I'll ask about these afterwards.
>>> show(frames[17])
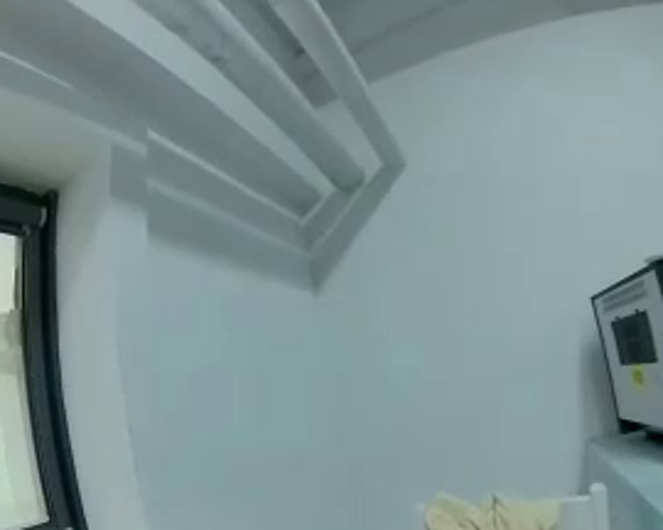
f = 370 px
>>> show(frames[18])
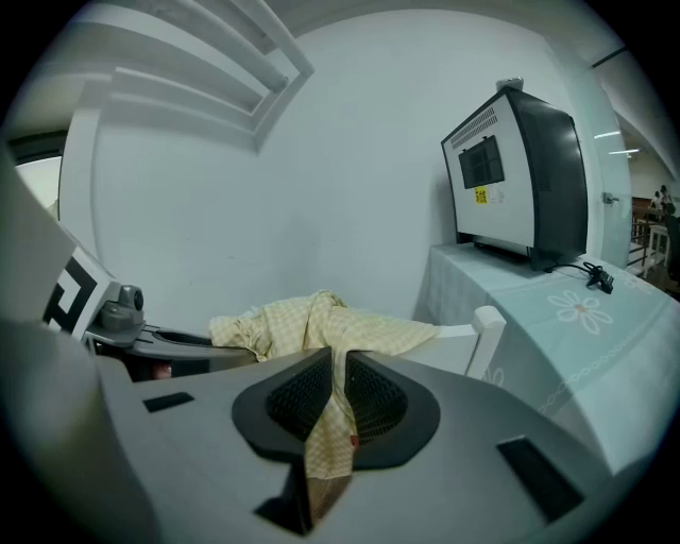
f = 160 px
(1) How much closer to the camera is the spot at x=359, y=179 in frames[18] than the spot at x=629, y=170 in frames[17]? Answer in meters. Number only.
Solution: 0.44
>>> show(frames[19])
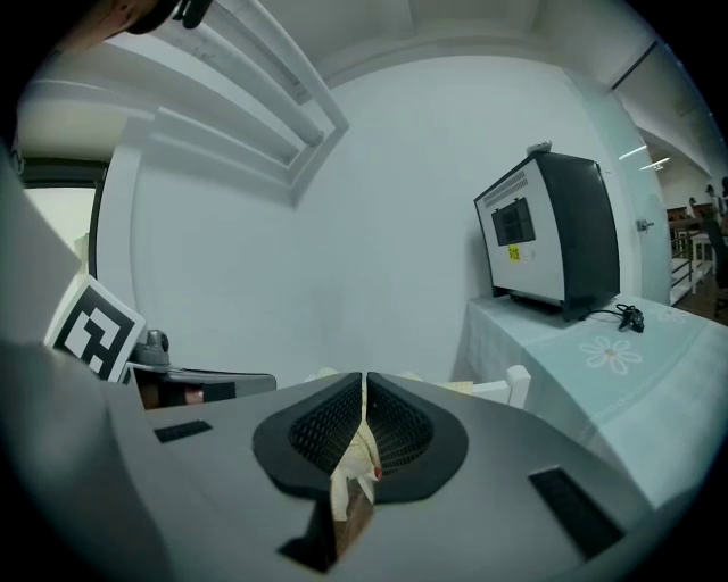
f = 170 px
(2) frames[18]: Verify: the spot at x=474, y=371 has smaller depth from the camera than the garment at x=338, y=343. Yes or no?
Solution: no
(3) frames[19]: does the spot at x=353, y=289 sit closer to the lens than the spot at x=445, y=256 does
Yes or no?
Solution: no
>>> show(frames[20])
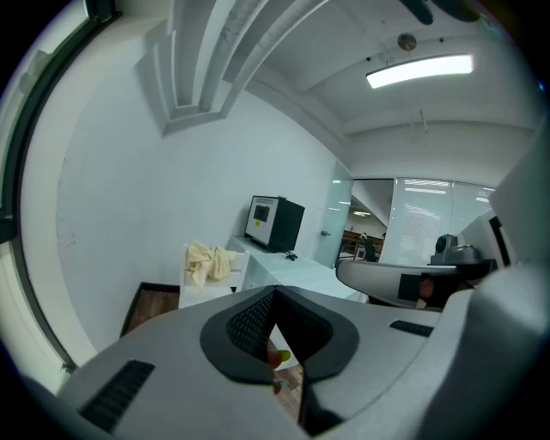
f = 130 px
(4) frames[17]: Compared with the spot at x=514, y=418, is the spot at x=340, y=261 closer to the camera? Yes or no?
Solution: no
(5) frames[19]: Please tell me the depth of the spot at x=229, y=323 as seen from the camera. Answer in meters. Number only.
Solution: 0.59
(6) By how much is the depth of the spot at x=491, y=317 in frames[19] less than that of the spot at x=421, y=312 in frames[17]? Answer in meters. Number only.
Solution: 0.91
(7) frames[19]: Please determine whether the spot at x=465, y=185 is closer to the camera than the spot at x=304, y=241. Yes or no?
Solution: yes
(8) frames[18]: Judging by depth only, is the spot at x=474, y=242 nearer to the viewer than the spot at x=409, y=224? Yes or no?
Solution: yes
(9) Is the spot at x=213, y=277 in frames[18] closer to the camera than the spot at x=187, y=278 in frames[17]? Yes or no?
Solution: yes
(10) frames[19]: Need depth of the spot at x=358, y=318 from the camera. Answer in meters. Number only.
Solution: 1.08
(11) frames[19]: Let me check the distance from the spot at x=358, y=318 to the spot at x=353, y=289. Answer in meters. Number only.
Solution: 0.19
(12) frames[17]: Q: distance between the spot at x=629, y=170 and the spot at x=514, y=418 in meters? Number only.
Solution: 1.06
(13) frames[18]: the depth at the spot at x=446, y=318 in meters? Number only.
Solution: 0.58
